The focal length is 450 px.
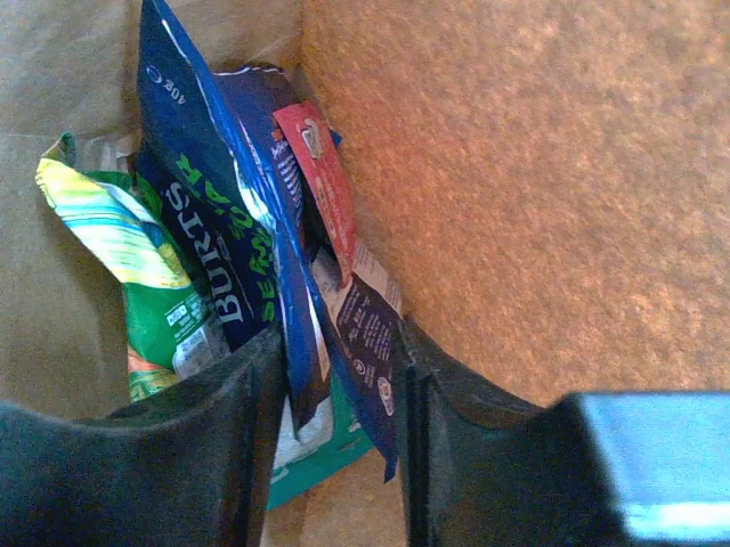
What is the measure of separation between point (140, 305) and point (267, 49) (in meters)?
0.159

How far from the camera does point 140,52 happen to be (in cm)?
15.2

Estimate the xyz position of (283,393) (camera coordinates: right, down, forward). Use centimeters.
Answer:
(-2.4, 3.4, 13.1)

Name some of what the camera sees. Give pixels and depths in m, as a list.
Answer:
- blue packet (257, 268): 0.183 m
- green packet (154, 291): 0.152 m

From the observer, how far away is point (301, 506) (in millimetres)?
265

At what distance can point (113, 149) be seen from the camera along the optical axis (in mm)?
216

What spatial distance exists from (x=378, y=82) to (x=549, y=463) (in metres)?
0.193

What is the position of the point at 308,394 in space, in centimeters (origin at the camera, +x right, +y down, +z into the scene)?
(-1.9, 3.9, 15.1)

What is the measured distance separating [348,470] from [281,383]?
0.174 meters

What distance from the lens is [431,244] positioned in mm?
230

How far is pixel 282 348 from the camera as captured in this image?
0.126 meters

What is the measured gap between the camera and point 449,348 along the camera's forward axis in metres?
0.263

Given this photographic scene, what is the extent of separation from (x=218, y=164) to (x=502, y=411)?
0.416ft

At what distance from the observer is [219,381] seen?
0.089 meters

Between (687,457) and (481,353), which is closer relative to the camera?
(687,457)

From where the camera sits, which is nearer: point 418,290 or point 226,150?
point 226,150

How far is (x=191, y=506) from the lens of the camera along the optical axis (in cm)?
6.1
